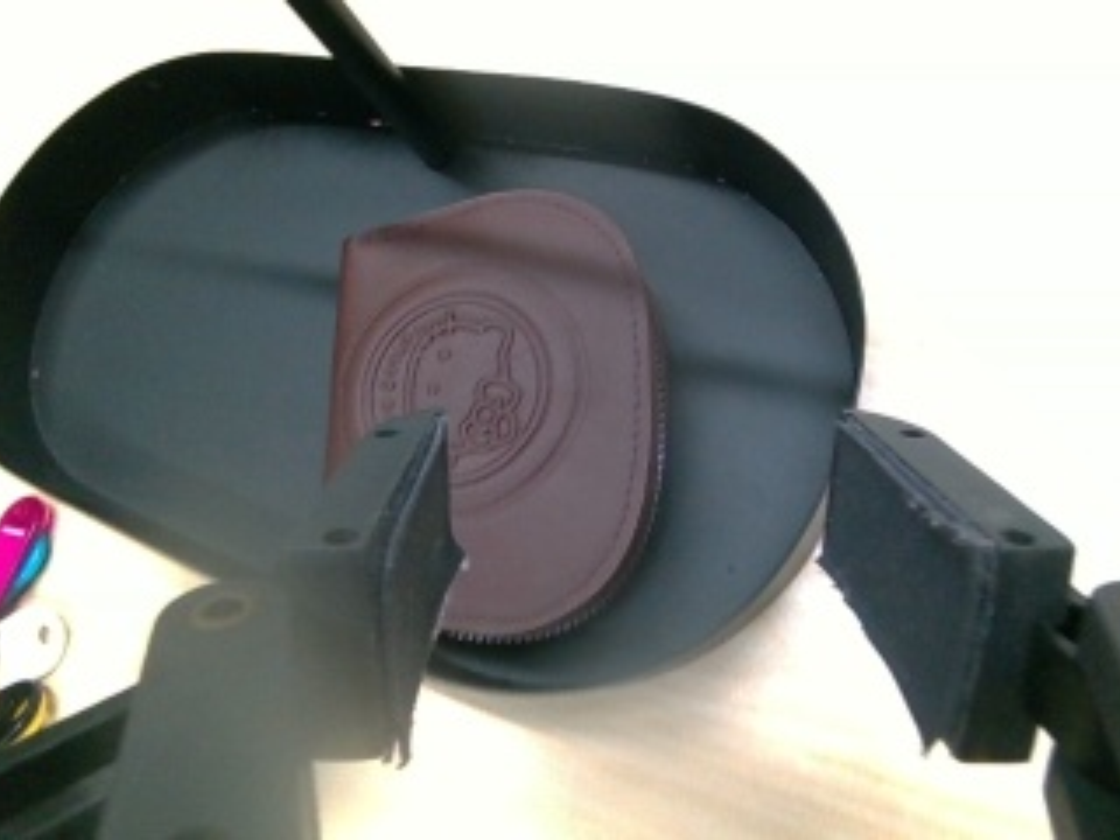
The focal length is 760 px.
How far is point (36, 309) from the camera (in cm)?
28.5
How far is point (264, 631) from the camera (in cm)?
6.5
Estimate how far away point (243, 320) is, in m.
0.251
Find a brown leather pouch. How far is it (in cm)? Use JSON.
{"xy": [498, 330], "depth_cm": 18.2}
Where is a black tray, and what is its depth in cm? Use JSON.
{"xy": [145, 313], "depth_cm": 26.7}
